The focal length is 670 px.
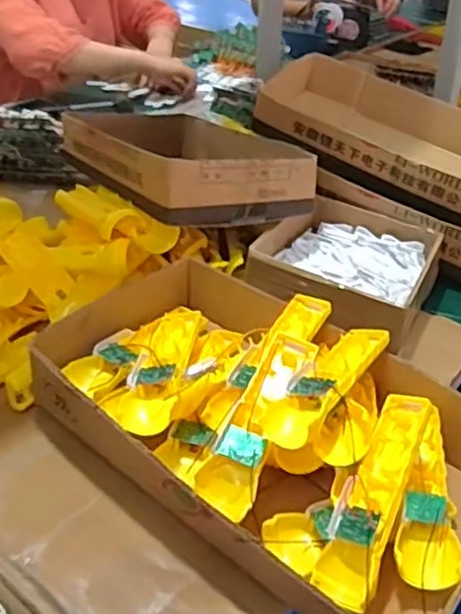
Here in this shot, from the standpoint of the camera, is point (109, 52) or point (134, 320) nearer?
point (134, 320)

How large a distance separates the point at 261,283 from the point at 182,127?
1.477 feet

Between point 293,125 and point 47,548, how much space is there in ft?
1.93

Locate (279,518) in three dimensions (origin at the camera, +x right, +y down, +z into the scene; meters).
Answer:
(0.043, 0.165, 0.568)

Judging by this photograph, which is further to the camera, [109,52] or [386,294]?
[109,52]

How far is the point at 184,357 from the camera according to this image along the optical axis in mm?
668

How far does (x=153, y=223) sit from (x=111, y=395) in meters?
0.24

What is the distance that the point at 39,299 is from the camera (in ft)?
2.55

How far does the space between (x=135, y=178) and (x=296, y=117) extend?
246 mm

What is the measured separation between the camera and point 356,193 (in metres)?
0.91

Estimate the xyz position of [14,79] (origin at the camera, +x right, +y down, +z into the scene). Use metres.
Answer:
(-0.492, -0.530, 1.554)

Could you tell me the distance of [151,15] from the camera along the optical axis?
1.65m

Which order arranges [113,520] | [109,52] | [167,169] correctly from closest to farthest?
[113,520] < [167,169] < [109,52]

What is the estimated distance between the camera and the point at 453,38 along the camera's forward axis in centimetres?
114.3

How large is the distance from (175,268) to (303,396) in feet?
0.90

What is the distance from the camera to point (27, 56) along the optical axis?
1332mm

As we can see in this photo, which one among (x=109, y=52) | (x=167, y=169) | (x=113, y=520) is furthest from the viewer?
(x=109, y=52)

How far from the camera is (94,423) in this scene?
60.5 centimetres

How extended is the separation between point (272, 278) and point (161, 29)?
1045mm

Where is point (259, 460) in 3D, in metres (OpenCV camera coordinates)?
(0.026, 0.120, 0.568)

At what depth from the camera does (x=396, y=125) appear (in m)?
1.04

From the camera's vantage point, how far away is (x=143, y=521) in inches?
23.15
